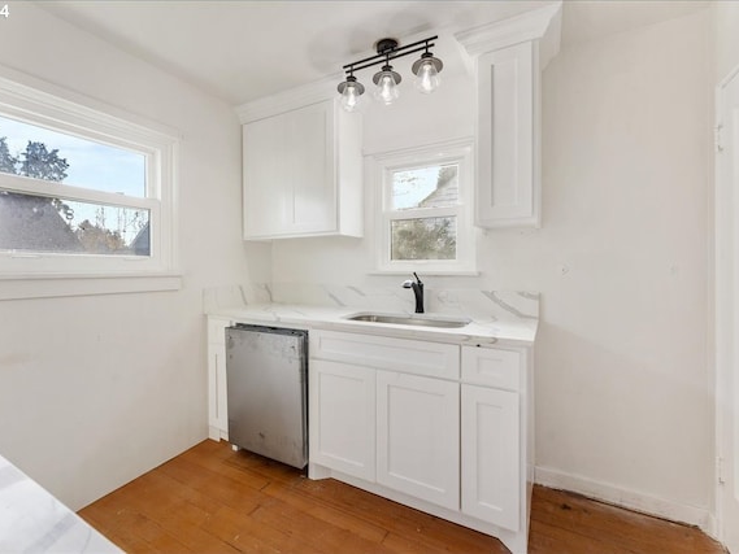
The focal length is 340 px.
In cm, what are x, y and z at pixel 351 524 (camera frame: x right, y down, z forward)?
(-9, 119, 163)

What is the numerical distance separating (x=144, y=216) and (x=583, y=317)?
2.65 metres

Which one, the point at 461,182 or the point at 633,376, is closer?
the point at 633,376

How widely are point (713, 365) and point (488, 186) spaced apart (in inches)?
52.6

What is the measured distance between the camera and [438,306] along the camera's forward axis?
7.30 ft

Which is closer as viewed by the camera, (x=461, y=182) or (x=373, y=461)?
(x=373, y=461)

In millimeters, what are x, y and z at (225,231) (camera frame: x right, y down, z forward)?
(-1084, -343, 2540)

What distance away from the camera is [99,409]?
5.98 ft

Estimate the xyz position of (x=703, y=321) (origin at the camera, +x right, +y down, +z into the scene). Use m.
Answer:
(1.60, 0.21, 1.66)

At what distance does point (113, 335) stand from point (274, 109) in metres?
1.80

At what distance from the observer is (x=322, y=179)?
2285 mm

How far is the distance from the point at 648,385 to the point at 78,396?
2.94 m

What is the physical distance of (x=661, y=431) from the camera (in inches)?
68.2

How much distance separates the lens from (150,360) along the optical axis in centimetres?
206

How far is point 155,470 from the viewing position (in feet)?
6.72

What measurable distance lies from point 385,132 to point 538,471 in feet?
7.64

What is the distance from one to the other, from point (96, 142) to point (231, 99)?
955mm

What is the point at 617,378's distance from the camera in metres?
1.81

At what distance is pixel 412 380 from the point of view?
1673 millimetres

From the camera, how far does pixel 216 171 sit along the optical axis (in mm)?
2463

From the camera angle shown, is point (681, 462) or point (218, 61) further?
point (218, 61)
